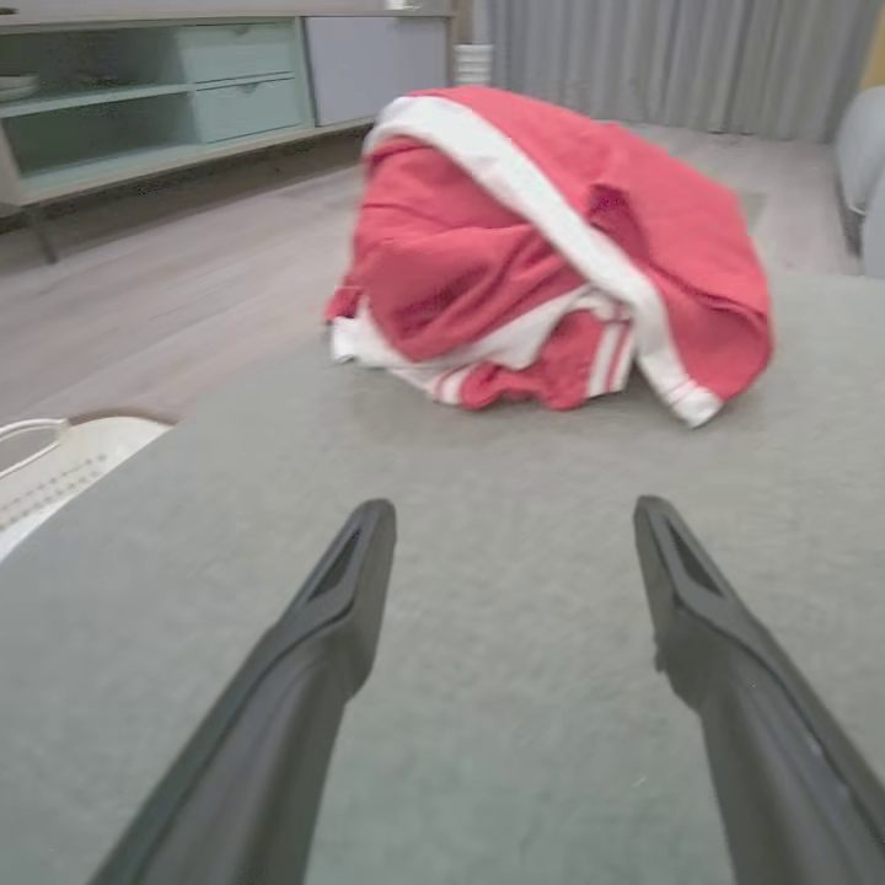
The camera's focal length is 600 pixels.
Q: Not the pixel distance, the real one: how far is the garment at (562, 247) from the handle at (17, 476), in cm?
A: 66.8 cm
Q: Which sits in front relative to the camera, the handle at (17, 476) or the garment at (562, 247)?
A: The garment
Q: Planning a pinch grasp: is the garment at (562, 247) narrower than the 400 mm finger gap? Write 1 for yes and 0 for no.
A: 1
